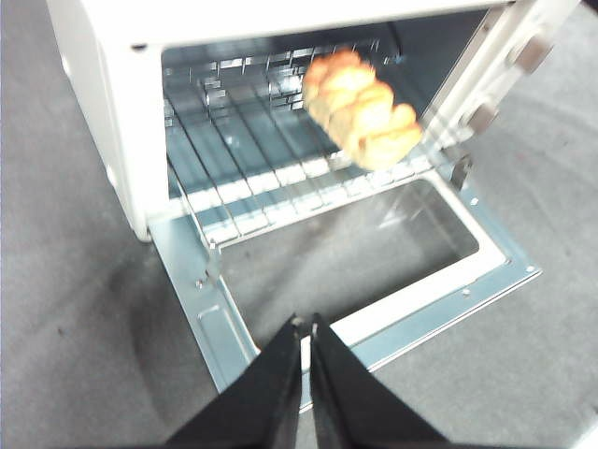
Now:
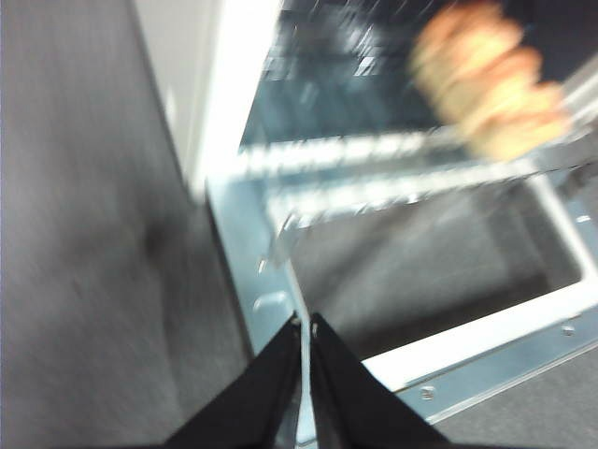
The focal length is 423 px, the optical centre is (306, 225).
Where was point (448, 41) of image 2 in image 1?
[321, 86]
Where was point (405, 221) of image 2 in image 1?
[328, 230]
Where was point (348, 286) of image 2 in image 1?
[285, 292]
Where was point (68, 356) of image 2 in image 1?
[61, 385]
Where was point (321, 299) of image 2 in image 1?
[261, 307]
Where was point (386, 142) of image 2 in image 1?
[291, 169]
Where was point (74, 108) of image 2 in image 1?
[39, 191]
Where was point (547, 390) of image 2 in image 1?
[467, 347]
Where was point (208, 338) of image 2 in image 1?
[172, 352]
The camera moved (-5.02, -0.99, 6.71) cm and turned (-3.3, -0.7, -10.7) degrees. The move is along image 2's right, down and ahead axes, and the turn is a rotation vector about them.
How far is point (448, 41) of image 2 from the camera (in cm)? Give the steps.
In image 1: (321, 86)
Lens distortion: small
With the camera's turn undone = (321, 86) rotated by (3.3, 0.7, 10.7) degrees = (355, 64)
Shift in x = 355 - 448 = -93 px
Pixels from centre = 355 - 306 = 49 px
Depth = (focal length × move right - pixels from centre × move ahead) / shift = (423 × (-5.02) - 49 × 6.71) / (-93) = (-2123.46 - 328.79) / (-93) = -2452.25 / (-93) = 26.4 cm
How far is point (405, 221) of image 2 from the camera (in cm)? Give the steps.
In image 1: (328, 230)
Lens distortion: small
With the camera's turn undone = (328, 230) rotated by (3.3, 0.7, 10.7) degrees = (334, 210)
Shift in x = 334 - 405 = -71 px
Pixels from centre = 334 - 306 = 28 px
Depth = (focal length × move right - pixels from centre × move ahead) / shift = (423 × (-5.02) - 28 × 6.71) / (-71) = (-2123.46 - 187.88) / (-71) = -2311.34 / (-71) = 32.6 cm
